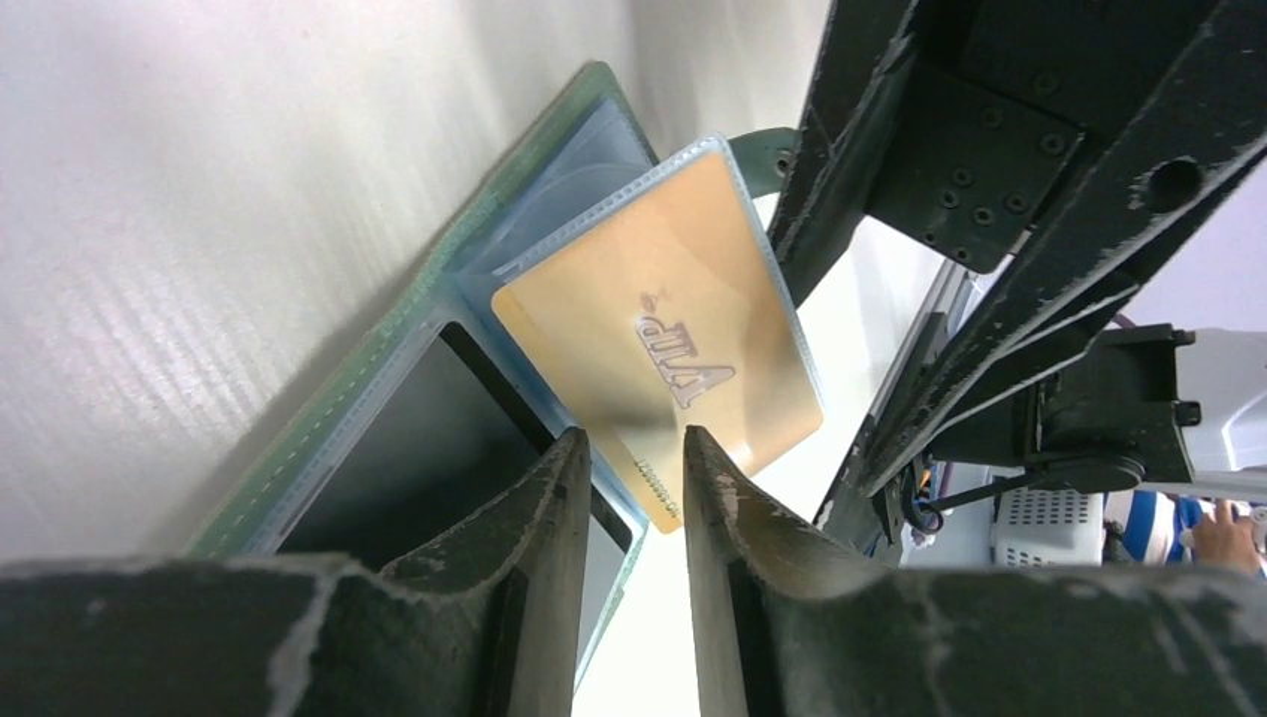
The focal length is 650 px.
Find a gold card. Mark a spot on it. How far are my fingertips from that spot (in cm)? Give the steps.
Where the fingertips would meet: pixel (635, 441), depth ≈ 14.9 cm
Gold card: pixel (649, 320), depth ≈ 13.6 cm
Ahead = object depth - fingertip depth = 13.6 - 14.9 = -1.3 cm
Right of the fingertips ≈ 0.3 cm
Down from the fingertips ≈ -2.7 cm
Straight-line distance = √(ahead² + right² + down²) = √((-1.3)² + 0.3² + (-2.7)²) = 3.0 cm
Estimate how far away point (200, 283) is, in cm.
9.6
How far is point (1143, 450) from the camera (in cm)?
33.9
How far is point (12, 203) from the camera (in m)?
0.080
